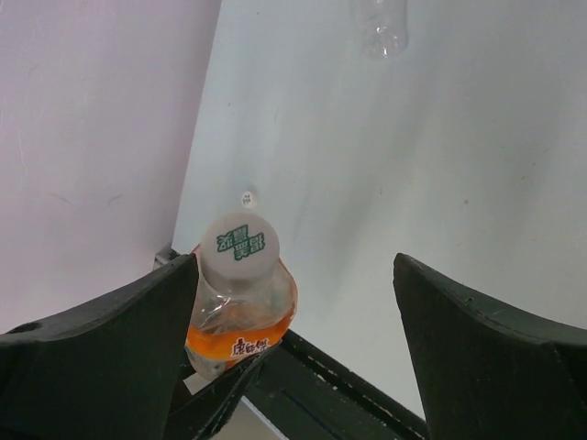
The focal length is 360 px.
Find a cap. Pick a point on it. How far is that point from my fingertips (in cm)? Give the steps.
Where the fingertips would meet: pixel (294, 262), depth ≈ 14.9 cm
Cap: pixel (239, 247), depth ≈ 14.5 cm
Ahead = object depth - fingertip depth = 14.5 - 14.9 = -0.4 cm
Right of the fingertips ≈ -2.2 cm
Down from the fingertips ≈ -0.7 cm
Total distance = √(ahead² + right² + down²) = √((-0.4)² + (-2.2)² + (-0.7)²) = 2.3 cm
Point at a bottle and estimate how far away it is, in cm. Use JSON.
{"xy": [382, 20], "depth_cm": 47.0}
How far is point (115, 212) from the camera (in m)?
0.76
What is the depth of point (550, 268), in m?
0.33
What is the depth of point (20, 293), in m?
0.68
